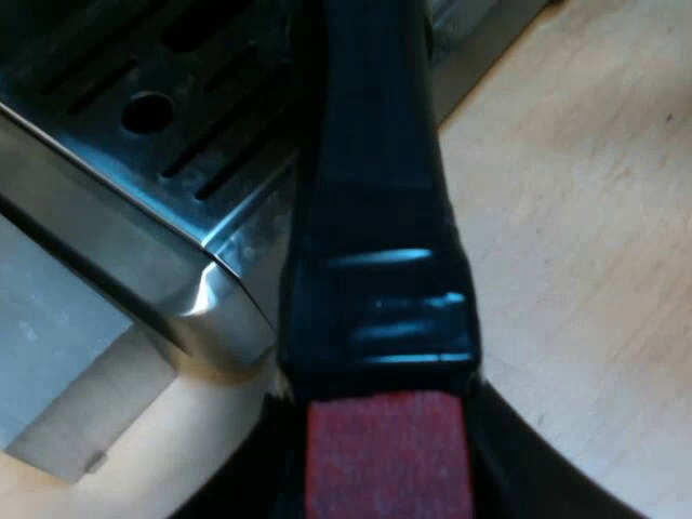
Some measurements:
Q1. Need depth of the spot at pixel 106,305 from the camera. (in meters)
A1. 0.206 meters

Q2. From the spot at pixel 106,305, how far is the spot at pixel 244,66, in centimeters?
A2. 10.3 centimeters

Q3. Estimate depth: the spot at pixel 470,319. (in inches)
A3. 3.4 inches

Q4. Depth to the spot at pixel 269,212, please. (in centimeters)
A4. 21.7 centimeters

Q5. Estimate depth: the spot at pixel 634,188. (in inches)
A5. 11.1 inches

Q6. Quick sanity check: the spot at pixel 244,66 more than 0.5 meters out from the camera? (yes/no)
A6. no

